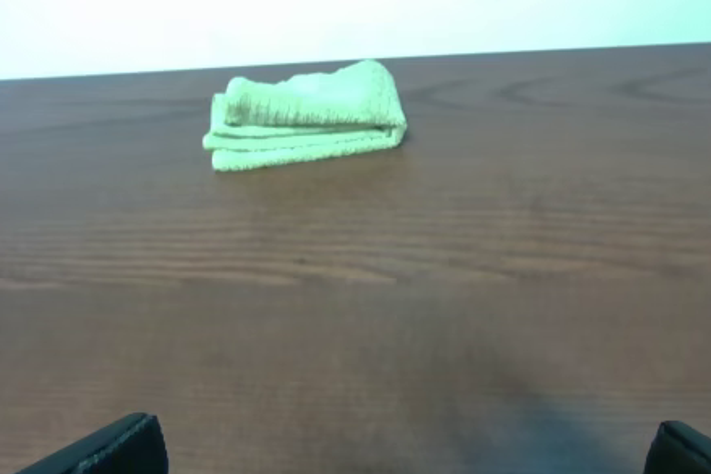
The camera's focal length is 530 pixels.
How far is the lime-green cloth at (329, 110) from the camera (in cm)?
42.7
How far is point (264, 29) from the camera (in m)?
0.60
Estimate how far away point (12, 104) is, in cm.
56.7
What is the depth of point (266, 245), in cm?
35.9
